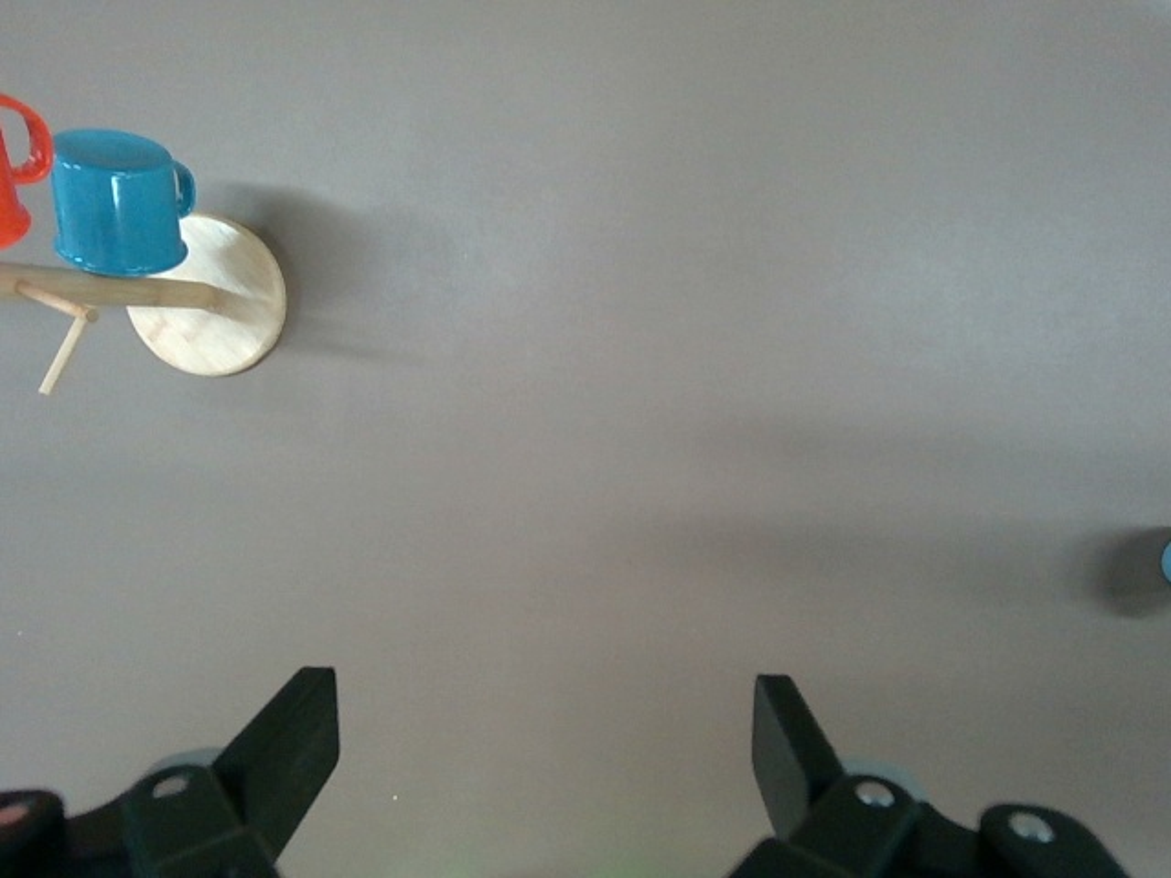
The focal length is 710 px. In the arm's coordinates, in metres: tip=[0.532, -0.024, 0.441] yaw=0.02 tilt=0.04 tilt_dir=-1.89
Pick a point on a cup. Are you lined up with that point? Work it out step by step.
Cup: pixel (123, 196)
Spot straight below the gripper: (587, 453)
Gap right in the image ≈ -0.278 m
Gap up in the image ≈ 0.184 m
Image right, in the arm's axes = (cos(yaw), sin(yaw)) = (cos(0.02), sin(0.02)) = (1.000, 0.020)
Image up, in the arm's axes = (-sin(yaw), cos(yaw)) = (-0.020, 1.000)
Move = gap right × image right + gap up × image up = -0.278 × (1.000, 0.020) + 0.184 × (-0.020, 1.000) = (-0.282, 0.178) m
Goal = tip + move = (0.532, -0.024) + (-0.282, 0.178) = (0.250, 0.154) m
Length of the move = √((-0.282)² + 0.178²) = 0.333 m
Lined up (within 0.02 m)? 0.333 ≥ 0.02, so no
